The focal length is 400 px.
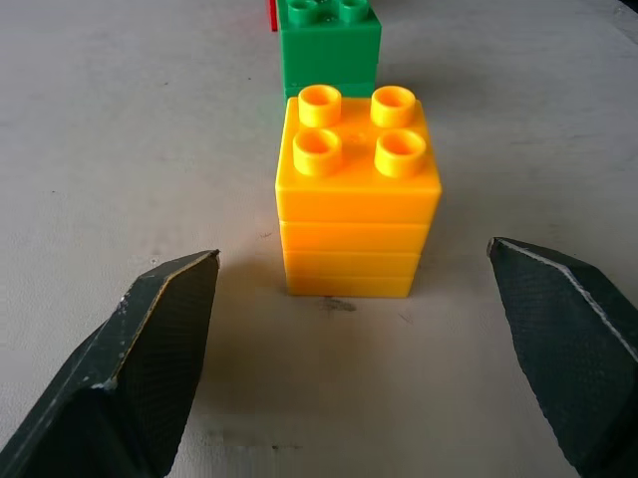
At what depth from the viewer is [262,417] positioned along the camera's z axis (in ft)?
0.272

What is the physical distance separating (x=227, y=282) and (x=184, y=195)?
0.122ft

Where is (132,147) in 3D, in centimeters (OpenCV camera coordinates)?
(-6.8, -3.3, 14.0)

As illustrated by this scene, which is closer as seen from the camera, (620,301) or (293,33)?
(620,301)

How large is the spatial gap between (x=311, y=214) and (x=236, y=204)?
0.048 meters

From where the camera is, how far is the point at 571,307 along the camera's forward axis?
69mm

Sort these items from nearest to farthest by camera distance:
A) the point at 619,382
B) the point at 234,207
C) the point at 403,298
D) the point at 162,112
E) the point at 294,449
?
the point at 619,382 → the point at 294,449 → the point at 403,298 → the point at 234,207 → the point at 162,112

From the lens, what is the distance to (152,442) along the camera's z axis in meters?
0.063

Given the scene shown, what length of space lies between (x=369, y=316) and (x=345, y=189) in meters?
0.038

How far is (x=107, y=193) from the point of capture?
0.411ft

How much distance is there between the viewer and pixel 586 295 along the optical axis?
0.067 metres

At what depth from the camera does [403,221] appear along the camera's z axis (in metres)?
0.081

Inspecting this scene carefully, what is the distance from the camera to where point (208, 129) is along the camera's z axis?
5.80 inches

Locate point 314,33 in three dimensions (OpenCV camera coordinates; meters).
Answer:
(-0.002, -0.064, 0.120)

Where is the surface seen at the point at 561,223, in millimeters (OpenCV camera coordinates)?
(71, -5, 114)

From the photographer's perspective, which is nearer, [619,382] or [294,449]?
[619,382]

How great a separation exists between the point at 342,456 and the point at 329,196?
0.053m

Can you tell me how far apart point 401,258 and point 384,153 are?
26 millimetres

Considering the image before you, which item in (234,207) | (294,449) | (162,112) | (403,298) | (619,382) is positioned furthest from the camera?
(162,112)

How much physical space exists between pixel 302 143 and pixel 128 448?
62 mm

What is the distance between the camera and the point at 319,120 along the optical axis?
0.086 metres

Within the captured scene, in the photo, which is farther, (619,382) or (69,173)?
(69,173)

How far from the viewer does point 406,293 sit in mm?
100
